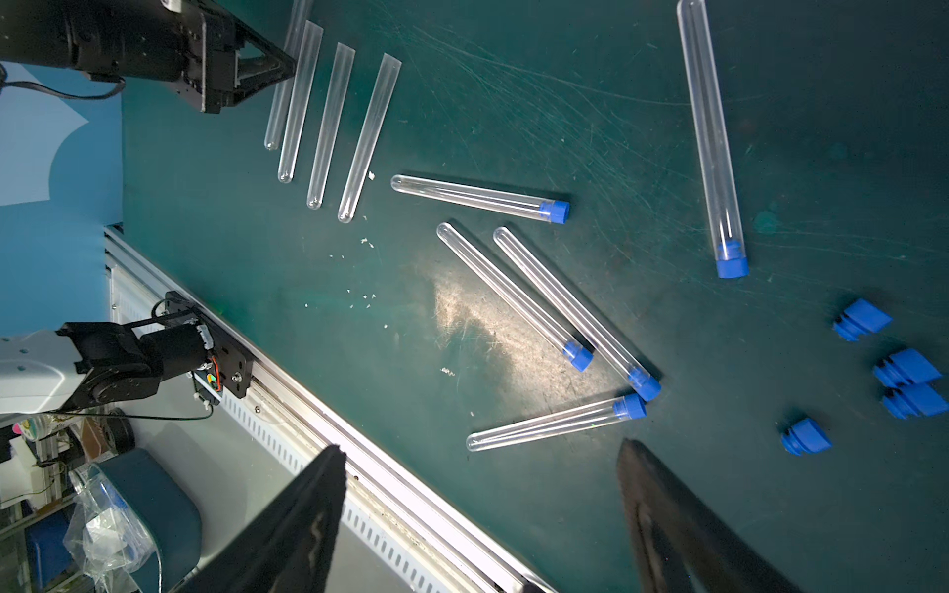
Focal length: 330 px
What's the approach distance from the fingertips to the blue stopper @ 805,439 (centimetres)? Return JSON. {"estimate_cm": 7.8}
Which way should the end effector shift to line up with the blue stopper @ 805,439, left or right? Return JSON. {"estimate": "right"}
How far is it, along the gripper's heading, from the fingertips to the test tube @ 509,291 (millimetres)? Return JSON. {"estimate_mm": 182}
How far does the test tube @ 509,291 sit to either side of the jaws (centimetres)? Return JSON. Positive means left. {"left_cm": -2.7}
